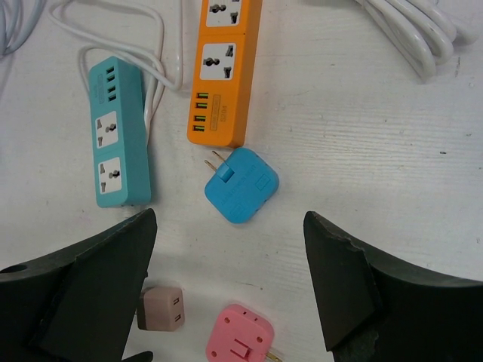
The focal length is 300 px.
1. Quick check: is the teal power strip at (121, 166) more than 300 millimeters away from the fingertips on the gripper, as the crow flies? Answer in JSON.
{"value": false}
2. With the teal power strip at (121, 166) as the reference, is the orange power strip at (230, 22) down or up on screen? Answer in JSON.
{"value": "up"}
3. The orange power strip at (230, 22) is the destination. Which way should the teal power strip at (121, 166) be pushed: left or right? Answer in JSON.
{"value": "right"}
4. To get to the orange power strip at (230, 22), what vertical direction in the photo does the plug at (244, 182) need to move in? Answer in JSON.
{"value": "up"}
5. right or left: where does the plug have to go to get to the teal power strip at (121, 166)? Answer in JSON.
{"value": "left"}
